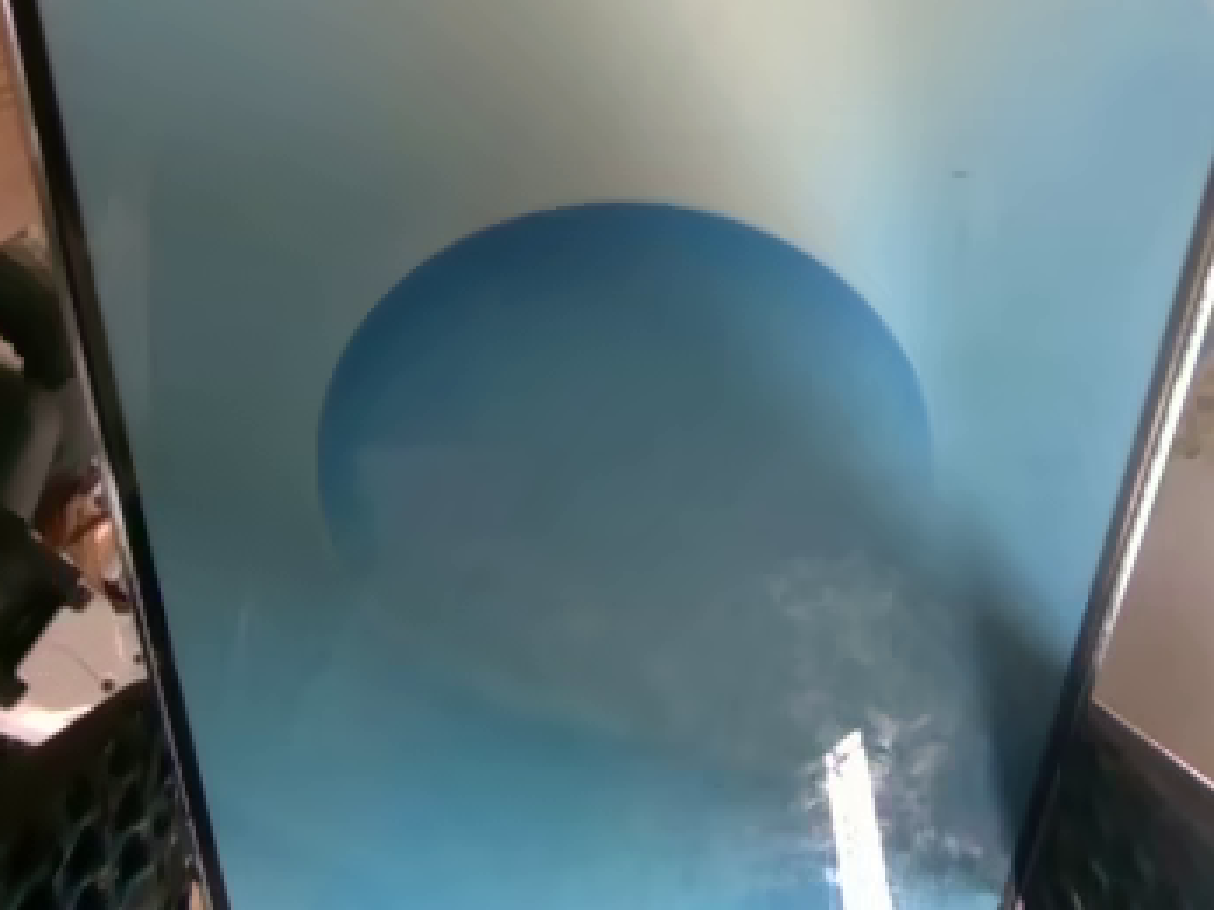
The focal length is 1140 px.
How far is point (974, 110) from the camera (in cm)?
6.6
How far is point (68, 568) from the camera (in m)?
0.480
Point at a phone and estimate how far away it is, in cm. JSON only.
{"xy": [648, 68], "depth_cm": 6.5}
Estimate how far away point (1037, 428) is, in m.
0.074
